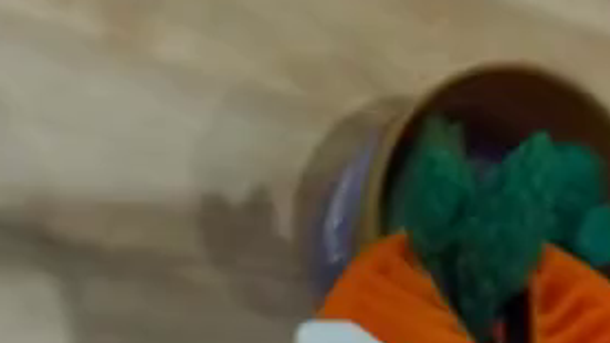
- 3D distance between the spot at (118, 213) and the spot at (217, 229): 0.049 metres
- depth at the spot at (118, 213): 0.375 metres
- camera-to-spot at (217, 229) distance: 0.391 metres
- the spot at (49, 1) z distance from camera: 0.384 metres
- more distant: the spot at (458, 25) or the spot at (226, 262): The spot at (458, 25)
